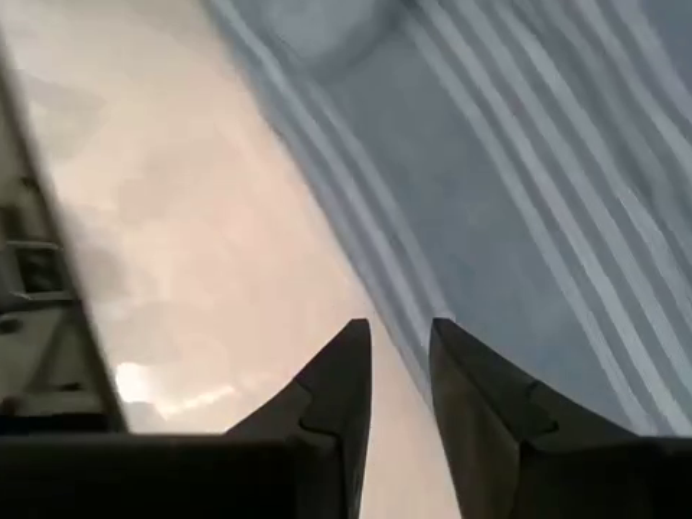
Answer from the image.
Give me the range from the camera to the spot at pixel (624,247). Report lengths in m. 0.244 meters.
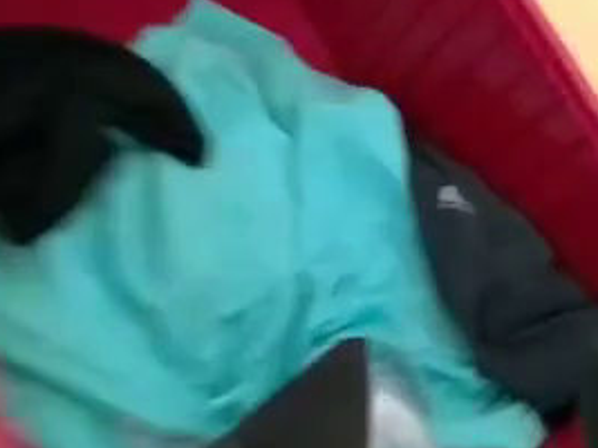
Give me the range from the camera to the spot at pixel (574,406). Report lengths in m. 0.463 meters.
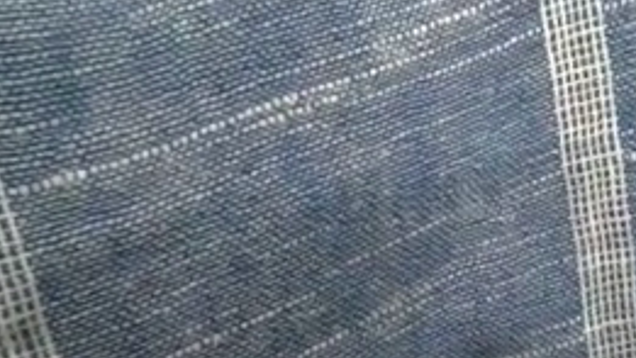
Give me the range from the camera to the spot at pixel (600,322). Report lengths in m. 0.101 meters.
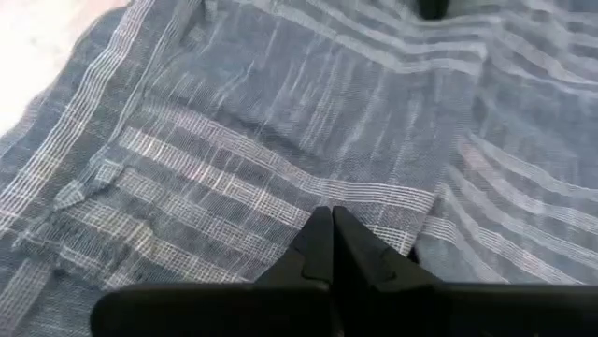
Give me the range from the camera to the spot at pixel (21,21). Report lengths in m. 0.124 meters.
